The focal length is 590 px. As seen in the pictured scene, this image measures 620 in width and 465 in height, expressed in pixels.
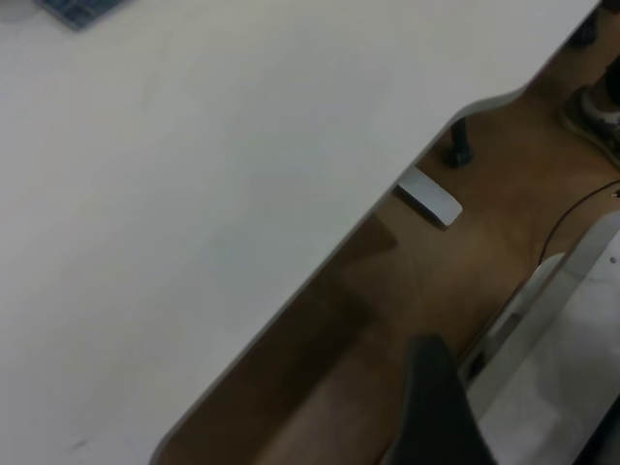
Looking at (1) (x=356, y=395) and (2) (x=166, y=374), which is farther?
(1) (x=356, y=395)

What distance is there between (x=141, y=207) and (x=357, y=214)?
0.145 m

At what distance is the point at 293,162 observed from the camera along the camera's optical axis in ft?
1.363

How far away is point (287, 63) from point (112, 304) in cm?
21.6

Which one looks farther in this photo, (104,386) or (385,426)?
(385,426)

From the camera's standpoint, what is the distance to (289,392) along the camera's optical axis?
1015 millimetres

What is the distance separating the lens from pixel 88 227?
389 mm

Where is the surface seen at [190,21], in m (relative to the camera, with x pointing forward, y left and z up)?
(0.456, 0.096, 0.166)

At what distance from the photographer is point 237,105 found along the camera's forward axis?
430 mm

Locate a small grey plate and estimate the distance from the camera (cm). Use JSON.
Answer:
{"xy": [428, 197], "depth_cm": 116.0}

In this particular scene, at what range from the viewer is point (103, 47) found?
1.456 ft

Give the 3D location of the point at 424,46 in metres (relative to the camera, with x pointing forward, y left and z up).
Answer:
(0.460, -0.083, 0.148)

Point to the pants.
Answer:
(78, 11)

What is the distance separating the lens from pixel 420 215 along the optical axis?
3.824 ft

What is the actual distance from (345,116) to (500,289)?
0.776 m

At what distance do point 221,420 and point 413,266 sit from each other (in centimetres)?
44.2

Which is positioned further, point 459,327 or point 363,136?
point 459,327

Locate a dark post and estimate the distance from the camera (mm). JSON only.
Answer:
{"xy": [460, 145], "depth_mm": 1203}

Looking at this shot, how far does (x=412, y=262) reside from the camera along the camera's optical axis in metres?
1.125

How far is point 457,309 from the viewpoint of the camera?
3.584 ft
